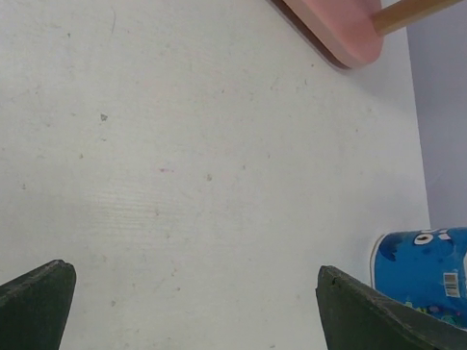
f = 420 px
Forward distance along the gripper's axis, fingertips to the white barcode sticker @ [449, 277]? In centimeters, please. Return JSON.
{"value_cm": 15}

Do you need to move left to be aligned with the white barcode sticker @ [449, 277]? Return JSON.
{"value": false}

